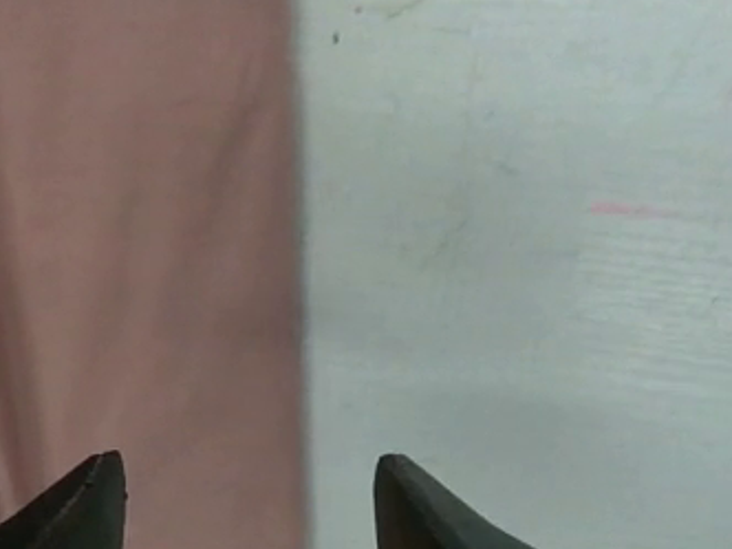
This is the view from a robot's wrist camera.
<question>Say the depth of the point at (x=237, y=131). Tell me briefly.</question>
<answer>22.3 cm.</answer>
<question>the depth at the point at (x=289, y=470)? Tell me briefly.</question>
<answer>It's 24.2 cm away.</answer>
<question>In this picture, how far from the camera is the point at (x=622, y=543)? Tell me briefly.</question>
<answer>Close to 24.2 cm.</answer>
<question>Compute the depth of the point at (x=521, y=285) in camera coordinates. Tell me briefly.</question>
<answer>I'd estimate 22.8 cm.</answer>
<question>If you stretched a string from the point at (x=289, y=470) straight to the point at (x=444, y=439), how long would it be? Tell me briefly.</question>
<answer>4.4 cm</answer>
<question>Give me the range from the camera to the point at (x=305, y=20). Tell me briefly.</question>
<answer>The camera is 21.9 cm from the point at (x=305, y=20).</answer>
